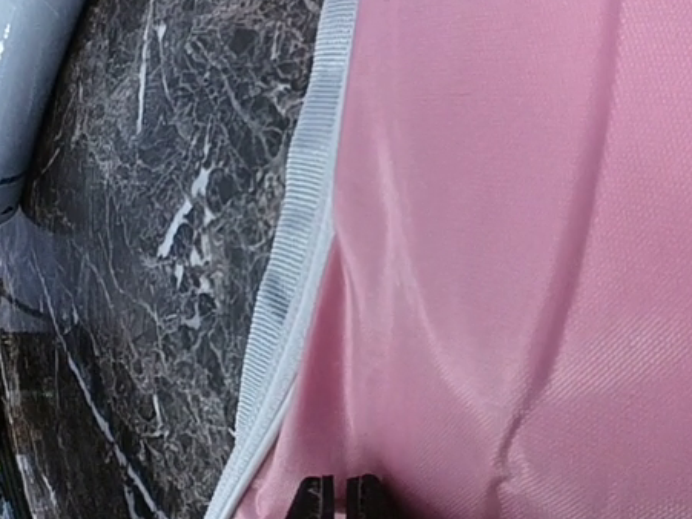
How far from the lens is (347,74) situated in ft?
0.37

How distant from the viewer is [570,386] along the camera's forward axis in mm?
78

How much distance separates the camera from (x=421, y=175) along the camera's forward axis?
0.331ft

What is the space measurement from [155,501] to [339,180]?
13.7cm

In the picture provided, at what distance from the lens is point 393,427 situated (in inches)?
4.08

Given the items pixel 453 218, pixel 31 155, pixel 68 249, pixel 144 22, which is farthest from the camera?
pixel 31 155

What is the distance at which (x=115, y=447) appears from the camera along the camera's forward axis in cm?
19.4

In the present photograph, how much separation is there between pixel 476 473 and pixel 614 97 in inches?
2.71

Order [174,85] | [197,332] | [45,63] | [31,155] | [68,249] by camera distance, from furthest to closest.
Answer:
[31,155], [45,63], [68,249], [174,85], [197,332]

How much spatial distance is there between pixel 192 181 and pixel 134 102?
2.68 inches

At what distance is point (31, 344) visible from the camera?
299 millimetres

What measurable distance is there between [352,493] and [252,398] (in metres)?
0.05

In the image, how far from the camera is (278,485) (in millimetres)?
123

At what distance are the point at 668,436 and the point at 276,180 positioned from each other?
10.1 cm

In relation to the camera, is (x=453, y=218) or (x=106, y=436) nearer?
(x=453, y=218)

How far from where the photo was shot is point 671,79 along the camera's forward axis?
0.07 metres

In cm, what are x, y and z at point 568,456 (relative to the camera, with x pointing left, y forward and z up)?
(-3.6, 7.7, -3.3)

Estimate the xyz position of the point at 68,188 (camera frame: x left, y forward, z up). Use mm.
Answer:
(147, 251, 36)

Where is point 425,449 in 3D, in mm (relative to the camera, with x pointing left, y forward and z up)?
(-15, 97, -37)

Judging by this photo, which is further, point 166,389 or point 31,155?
point 31,155

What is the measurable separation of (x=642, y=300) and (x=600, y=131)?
0.03m

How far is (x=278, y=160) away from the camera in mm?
129

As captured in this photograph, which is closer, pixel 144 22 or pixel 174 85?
pixel 174 85
